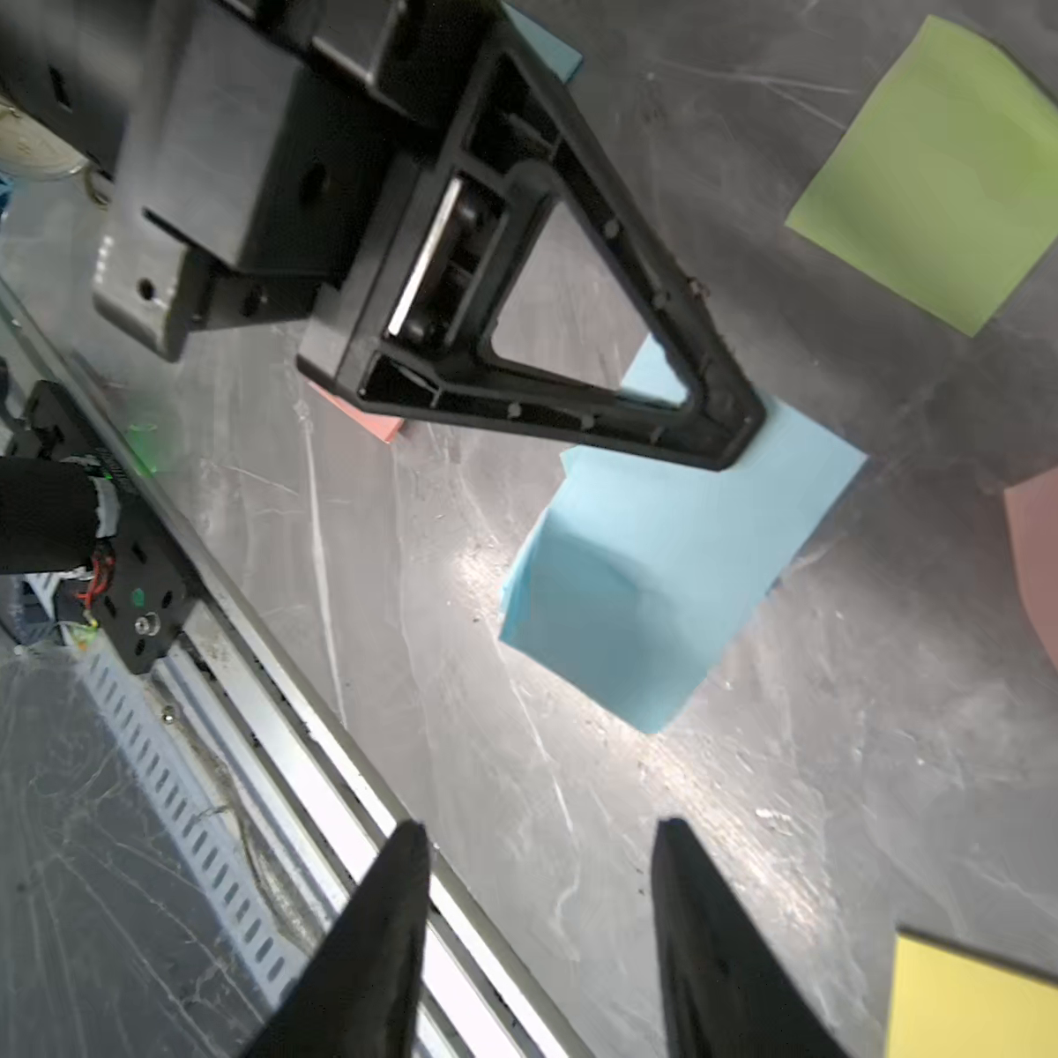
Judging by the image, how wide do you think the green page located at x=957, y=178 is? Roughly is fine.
7 centimeters
